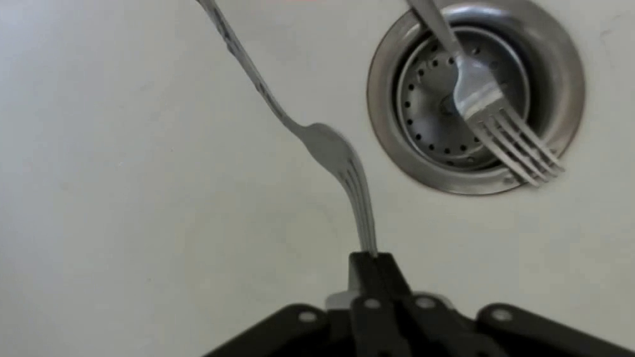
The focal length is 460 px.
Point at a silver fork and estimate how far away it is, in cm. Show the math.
Pixel: (496, 122)
Edges: (456, 107), (495, 78)
Size in the image = √((495 − 456)² + (107 − 78)²) = 49 px
Actual size ≈ 2.5 cm
Distance from the camera = focal length × actual size / size in the image = 460 × 2.5 / 49 = 23.5 cm
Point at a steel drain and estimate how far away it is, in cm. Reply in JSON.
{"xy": [515, 38], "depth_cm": 25.1}
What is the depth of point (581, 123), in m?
0.240
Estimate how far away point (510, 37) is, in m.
0.251
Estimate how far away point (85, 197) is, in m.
0.259
